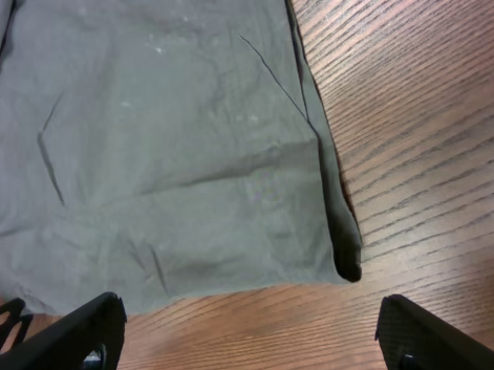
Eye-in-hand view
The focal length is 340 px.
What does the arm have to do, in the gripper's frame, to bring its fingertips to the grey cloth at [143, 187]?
9.6 centimeters left, then 5.3 centimeters down, then 20.0 centimeters forward.
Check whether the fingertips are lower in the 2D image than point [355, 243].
Yes.
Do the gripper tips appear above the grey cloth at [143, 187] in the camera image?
No.
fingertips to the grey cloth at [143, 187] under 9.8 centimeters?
No.
